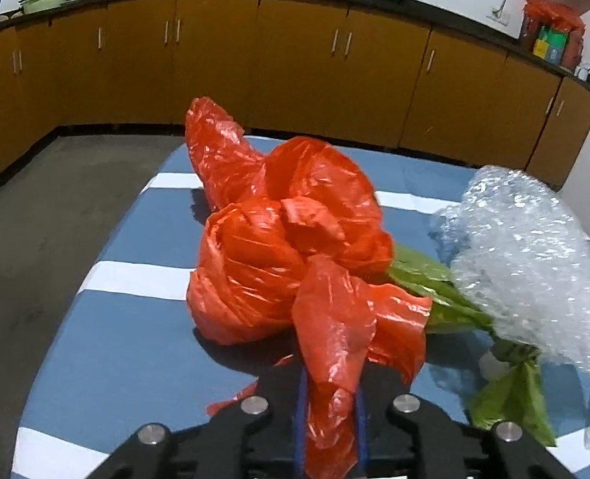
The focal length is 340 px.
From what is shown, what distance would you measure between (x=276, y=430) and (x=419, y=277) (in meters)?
0.133

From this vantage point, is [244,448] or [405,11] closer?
[244,448]

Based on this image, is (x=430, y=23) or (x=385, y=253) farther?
(x=430, y=23)

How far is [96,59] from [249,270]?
1745 mm

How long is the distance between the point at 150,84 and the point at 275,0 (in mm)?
691

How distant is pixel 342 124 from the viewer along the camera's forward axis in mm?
1522

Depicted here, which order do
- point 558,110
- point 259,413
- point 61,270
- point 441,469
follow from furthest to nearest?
point 558,110
point 61,270
point 259,413
point 441,469

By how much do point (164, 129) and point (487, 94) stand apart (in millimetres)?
1641

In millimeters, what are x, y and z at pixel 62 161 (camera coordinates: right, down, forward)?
(-1167, -400, 1345)

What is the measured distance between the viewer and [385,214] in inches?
11.82

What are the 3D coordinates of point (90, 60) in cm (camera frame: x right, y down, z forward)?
(-104.2, -90.0, 127.1)

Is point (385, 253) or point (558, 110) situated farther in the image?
point (558, 110)

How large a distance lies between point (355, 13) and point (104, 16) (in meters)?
1.165

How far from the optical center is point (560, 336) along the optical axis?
0.418ft

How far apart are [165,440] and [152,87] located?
168.7 cm

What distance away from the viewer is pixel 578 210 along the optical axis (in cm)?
145.5

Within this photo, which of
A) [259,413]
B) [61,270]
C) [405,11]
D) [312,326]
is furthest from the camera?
[405,11]

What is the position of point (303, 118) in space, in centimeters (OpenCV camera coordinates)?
(3.1, -56.9, 151.3)

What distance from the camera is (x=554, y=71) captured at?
1188 mm

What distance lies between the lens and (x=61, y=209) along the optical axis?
42.46 inches

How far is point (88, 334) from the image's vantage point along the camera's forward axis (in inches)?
6.75

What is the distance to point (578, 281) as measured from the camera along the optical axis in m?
0.158

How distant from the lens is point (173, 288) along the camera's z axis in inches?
8.22
